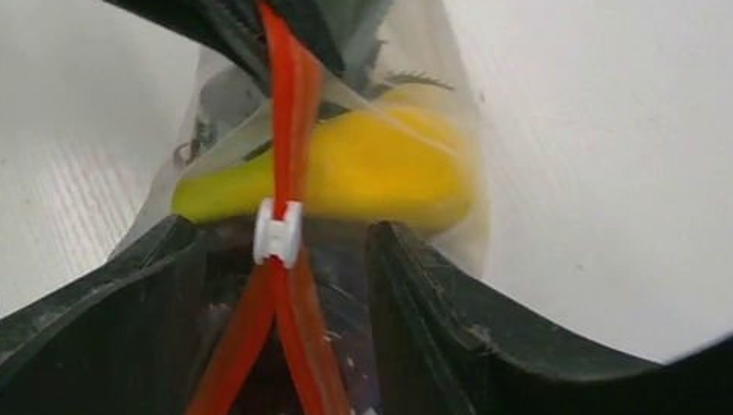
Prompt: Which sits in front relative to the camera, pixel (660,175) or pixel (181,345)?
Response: pixel (181,345)

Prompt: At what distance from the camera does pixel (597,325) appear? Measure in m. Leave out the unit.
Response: 0.372

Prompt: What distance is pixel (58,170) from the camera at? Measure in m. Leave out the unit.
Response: 0.367

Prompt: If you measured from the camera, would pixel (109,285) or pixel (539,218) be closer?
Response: pixel (109,285)

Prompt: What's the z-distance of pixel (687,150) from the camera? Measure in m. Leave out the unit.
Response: 0.392

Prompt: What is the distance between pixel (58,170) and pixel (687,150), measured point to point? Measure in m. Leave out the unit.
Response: 0.360

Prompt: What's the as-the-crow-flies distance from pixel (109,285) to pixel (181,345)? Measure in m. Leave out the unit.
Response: 0.031

